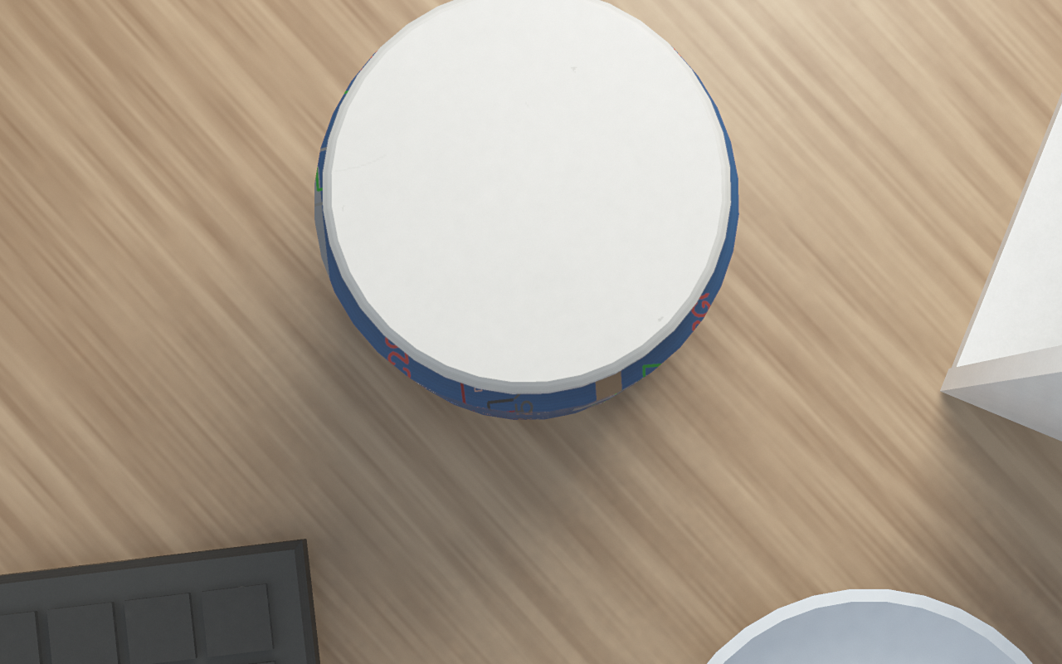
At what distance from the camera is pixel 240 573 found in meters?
0.498

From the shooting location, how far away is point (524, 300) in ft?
1.316

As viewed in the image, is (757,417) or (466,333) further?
(757,417)

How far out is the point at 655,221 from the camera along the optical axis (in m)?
0.402

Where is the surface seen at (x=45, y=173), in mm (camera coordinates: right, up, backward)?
(-125, 41, -518)

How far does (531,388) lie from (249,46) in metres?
0.163

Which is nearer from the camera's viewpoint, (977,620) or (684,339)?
(684,339)

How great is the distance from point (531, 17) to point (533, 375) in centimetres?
7.2

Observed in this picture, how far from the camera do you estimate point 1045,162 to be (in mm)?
512

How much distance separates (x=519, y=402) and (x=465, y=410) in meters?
0.098

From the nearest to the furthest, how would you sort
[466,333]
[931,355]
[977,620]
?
[466,333] < [977,620] < [931,355]

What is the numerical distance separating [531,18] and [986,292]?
0.542ft

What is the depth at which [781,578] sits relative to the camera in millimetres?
512

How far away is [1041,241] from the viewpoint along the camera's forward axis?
1.676 ft

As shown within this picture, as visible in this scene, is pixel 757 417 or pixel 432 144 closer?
pixel 432 144

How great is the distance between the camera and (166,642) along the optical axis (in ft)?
1.619

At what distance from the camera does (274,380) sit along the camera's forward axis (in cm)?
51.5

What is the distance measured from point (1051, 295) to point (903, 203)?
44 millimetres

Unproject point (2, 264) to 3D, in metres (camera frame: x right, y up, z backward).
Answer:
(-0.135, 0.017, -0.516)

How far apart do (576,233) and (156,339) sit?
0.511ft

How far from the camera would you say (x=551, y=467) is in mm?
513

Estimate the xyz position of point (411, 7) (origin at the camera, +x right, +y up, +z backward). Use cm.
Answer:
(-3.1, 8.4, -52.1)

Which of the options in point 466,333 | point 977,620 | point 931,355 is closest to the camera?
point 466,333
